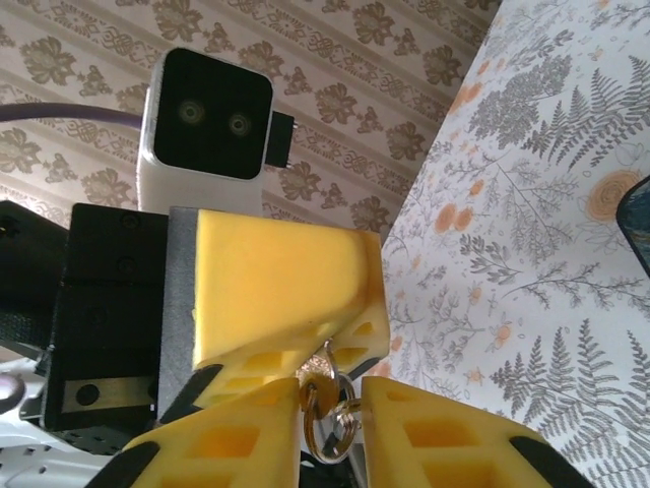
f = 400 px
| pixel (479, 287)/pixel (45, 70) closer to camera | pixel (479, 287) |
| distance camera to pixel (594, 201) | 29cm |
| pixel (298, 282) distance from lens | 8cm |
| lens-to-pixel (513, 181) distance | 39cm |
